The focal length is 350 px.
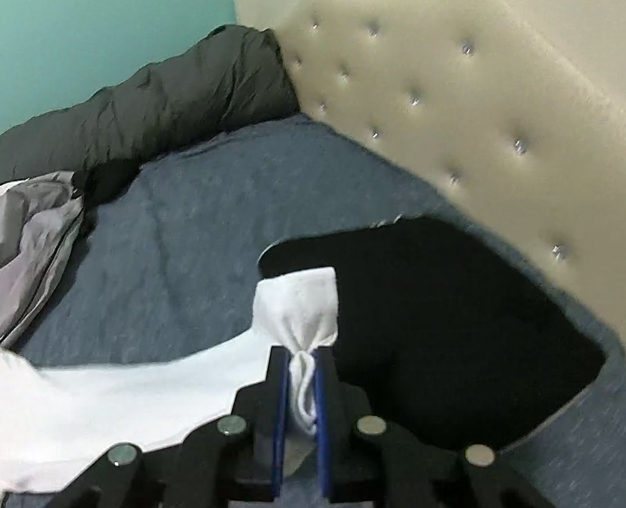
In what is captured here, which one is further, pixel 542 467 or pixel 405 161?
pixel 405 161

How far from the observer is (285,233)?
1.624 feet

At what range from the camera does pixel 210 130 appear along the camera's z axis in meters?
0.748

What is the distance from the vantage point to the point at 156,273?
1.544 ft

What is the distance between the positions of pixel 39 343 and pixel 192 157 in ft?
1.643

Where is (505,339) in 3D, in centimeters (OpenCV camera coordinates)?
(15.2, 6.6, 24.1)

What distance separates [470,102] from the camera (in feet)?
1.300

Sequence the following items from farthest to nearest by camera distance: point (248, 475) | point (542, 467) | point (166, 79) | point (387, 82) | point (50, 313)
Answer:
point (166, 79) → point (387, 82) → point (50, 313) → point (542, 467) → point (248, 475)

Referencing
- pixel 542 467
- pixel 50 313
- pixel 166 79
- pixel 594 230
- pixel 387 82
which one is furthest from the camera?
pixel 166 79

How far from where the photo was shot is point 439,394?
8.52 inches

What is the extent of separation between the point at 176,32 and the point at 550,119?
3.372ft

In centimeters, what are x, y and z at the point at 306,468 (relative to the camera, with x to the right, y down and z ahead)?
(-0.3, 17.7, 25.2)

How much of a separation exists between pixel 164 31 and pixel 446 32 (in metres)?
0.877

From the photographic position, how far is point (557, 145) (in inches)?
12.40

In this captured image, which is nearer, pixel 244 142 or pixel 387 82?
pixel 387 82

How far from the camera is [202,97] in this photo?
68.0cm

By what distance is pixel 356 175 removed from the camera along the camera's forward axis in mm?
577

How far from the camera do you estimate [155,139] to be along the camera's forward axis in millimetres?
702

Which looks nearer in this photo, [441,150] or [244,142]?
[441,150]

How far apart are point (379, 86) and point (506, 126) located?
240mm

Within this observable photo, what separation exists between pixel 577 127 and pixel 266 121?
2.165 ft

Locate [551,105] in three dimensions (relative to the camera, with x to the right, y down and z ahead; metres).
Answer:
(0.266, -0.167, 0.299)

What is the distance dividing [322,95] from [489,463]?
0.728 m
